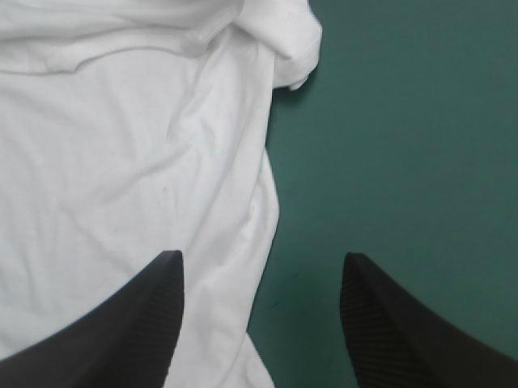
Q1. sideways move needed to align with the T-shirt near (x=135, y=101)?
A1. 12.9 cm to the left or so.

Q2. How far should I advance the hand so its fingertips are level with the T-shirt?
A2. Around 31.2 cm to go.

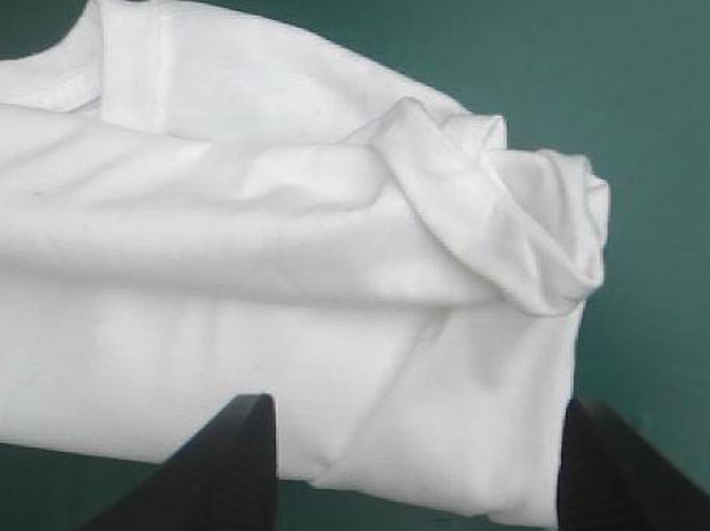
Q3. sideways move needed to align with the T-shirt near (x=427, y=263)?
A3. 0.4 cm to the right or so.

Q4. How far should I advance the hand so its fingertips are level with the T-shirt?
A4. Around 10.1 cm to go.

